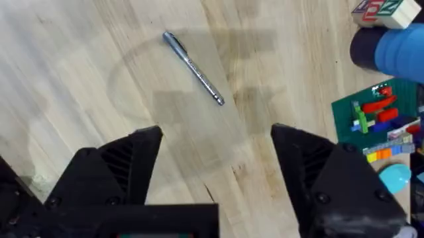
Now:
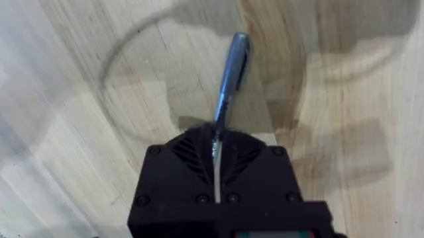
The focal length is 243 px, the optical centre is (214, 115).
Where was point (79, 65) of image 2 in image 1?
[116, 43]
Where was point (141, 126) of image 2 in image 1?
[151, 78]
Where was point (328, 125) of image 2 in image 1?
[251, 67]
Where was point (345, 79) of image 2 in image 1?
[254, 41]
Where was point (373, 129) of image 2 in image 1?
[272, 68]
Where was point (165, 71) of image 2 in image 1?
[166, 43]
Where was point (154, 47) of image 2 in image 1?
[159, 30]
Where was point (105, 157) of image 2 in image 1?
[128, 101]
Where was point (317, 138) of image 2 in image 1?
[247, 75]
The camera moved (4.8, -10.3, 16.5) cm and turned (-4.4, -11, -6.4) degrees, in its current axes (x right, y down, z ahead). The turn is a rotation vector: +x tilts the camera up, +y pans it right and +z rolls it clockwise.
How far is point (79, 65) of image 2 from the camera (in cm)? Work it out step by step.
Same point in image 1: (116, 43)
Lens distortion: small
Without the rotation = (116, 43) rotated by (4.4, 11, 6.4) degrees = (174, 19)
Shift in x = 174 - 79 = 95 px
Pixels from centre = 174 - 214 = -40 px
Depth = (focal length * move right - pixels from centre * move ahead) / shift = (243 * 4.8 - (-40) * 16.5) / 95 = (1166.4 - (-660)) / 95 = 1826.4 / 95 = 19.2 cm
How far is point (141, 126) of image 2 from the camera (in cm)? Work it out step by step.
Same point in image 1: (151, 78)
Lens distortion: small
Without the rotation = (151, 78) rotated by (4.4, 11, 6.4) degrees = (204, 56)
Shift in y = 56 - 126 = -70 px
Pixels from centre = 56 - 115 = -59 px
Depth = (focal length * move down - pixels from centre * move ahead) / shift = (243 * (-10.3) - (-59) * 16.5) / (-70) = (-2502.9 - (-973.5)) / (-70) = -1529.4 / (-70) = 21.8 cm
